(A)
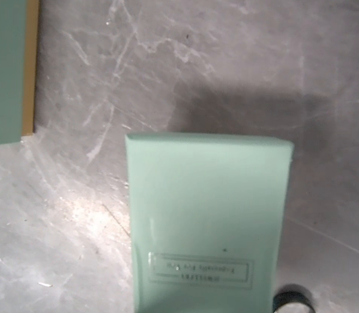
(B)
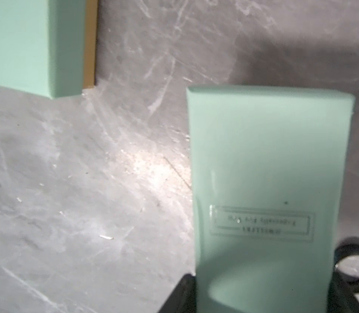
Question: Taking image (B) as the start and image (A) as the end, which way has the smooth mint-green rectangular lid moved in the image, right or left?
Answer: Left

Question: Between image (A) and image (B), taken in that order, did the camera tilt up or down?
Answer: Down

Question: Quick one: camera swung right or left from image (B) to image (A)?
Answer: Right

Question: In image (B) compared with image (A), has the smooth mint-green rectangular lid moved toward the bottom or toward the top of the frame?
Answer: Toward the top

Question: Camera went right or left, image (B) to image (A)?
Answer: Right

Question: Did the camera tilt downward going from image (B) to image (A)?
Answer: No

